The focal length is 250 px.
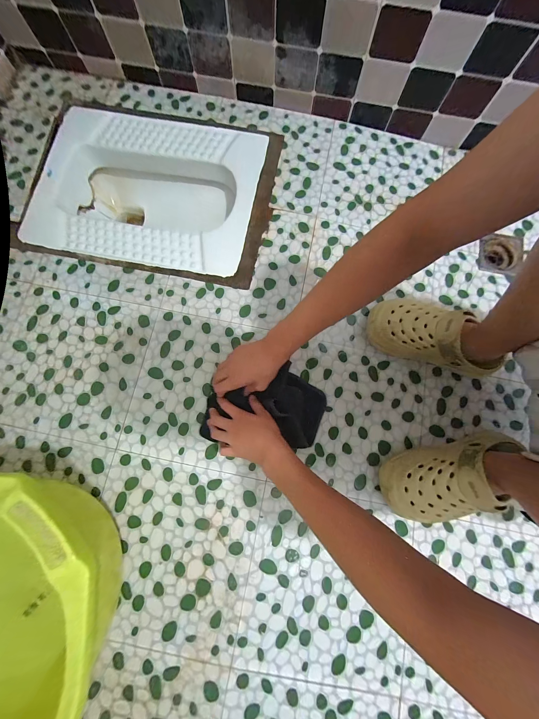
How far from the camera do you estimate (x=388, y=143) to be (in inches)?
26.47

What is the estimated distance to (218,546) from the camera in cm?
45.9

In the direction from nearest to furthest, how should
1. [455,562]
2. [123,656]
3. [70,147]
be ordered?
[123,656]
[455,562]
[70,147]

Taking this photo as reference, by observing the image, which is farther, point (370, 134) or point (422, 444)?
point (370, 134)

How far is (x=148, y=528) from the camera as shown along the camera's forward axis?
1.527ft

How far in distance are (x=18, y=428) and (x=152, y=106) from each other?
872mm

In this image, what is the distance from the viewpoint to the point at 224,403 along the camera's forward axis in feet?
1.546

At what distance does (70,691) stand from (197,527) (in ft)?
0.718

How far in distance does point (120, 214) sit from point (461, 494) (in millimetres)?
1124

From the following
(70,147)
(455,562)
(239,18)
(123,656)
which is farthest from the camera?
(70,147)

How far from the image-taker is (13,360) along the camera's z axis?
528 millimetres

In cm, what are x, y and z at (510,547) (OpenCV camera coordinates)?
(47.4, 37.0, 48.6)

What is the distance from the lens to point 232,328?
0.542m

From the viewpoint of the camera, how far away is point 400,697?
1.448 feet

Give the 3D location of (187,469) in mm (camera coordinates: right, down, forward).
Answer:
(-160, 215, 484)

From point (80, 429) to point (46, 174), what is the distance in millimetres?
656

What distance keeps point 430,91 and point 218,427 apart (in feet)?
2.969

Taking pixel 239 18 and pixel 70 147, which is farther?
pixel 70 147

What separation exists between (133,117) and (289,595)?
117.2cm

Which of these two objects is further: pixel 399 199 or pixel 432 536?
pixel 399 199

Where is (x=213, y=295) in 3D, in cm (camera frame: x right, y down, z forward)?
(-12.6, -14.3, 55.5)

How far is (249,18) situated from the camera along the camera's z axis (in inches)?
21.16

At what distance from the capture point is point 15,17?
0.611m
